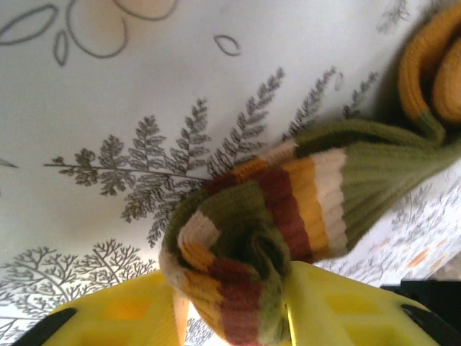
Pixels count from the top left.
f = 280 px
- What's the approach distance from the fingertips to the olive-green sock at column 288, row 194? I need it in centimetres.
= 0.7
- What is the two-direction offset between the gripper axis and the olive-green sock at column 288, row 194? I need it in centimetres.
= 1.5 to the right, 2.8 up
